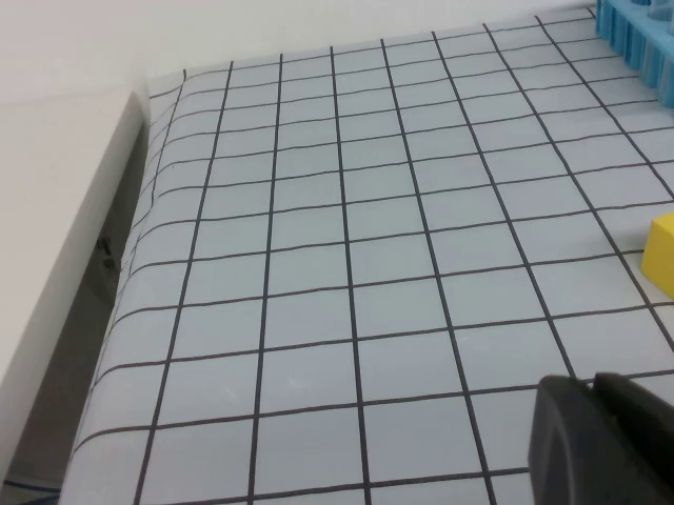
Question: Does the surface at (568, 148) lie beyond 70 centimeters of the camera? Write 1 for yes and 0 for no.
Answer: 0

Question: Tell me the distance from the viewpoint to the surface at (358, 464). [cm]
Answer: 26.2 centimeters or so.

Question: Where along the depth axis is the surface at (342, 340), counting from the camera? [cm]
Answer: I'd say 31.6 centimeters.

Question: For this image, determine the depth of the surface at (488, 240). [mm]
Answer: It's 364 millimeters away.

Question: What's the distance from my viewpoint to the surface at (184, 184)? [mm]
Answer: The depth is 452 millimeters.

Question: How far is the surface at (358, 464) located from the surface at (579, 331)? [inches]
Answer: Roughly 4.9 inches.

